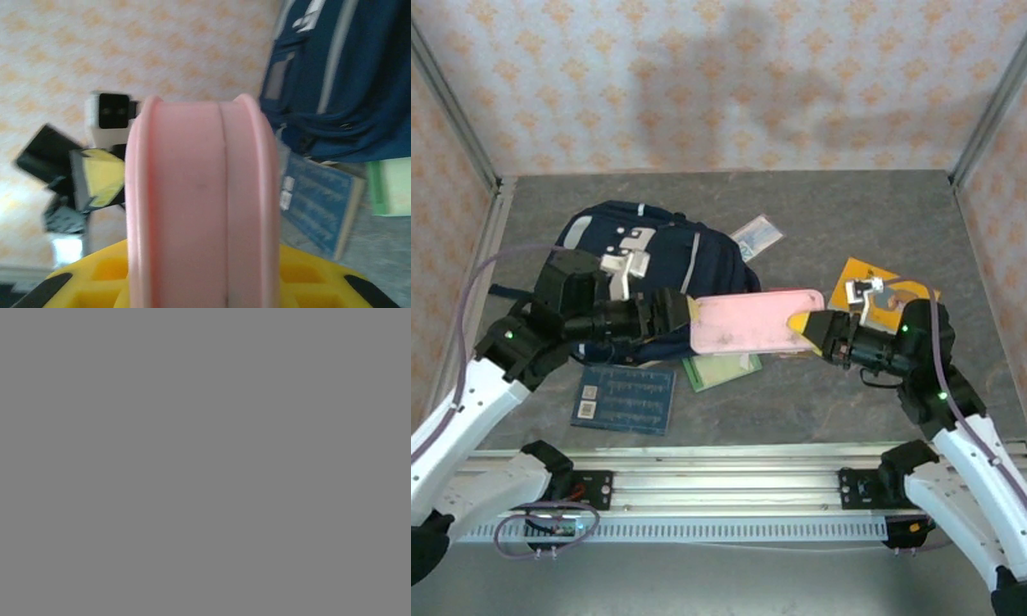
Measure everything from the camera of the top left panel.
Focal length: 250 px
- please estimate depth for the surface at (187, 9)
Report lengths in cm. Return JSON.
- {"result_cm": 77.6}
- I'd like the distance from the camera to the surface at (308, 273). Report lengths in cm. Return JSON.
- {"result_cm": 6.4}
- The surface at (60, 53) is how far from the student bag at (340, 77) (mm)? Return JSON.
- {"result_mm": 736}
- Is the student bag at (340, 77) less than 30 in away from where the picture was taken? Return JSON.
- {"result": true}
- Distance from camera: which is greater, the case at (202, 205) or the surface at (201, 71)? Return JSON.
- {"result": "surface at (201, 71)"}
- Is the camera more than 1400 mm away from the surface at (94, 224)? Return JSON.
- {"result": false}
